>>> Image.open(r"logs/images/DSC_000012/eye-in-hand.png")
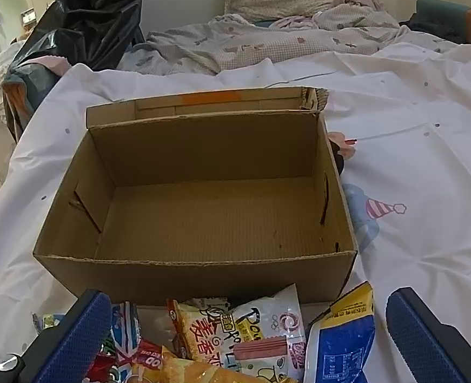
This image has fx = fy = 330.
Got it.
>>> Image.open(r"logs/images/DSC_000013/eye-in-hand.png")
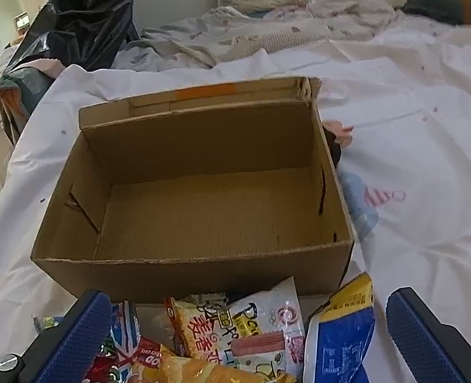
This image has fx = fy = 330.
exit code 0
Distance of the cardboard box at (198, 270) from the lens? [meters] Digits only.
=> 0.252
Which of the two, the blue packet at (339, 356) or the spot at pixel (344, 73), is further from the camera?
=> spot at pixel (344, 73)
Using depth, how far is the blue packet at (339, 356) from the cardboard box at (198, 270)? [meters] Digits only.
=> 0.123
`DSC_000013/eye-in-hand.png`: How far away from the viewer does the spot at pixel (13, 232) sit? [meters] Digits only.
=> 0.438
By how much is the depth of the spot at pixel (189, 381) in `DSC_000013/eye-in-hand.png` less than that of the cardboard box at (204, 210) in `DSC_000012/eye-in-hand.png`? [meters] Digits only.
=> 0.219
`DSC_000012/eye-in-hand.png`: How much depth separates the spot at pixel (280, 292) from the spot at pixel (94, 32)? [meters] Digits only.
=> 0.555
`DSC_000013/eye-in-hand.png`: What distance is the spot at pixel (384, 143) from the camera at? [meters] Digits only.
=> 0.449
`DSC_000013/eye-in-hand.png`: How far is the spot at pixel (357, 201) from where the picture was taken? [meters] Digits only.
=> 0.378
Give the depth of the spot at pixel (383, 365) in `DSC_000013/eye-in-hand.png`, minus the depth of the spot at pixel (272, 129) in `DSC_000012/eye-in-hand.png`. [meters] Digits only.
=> -0.151
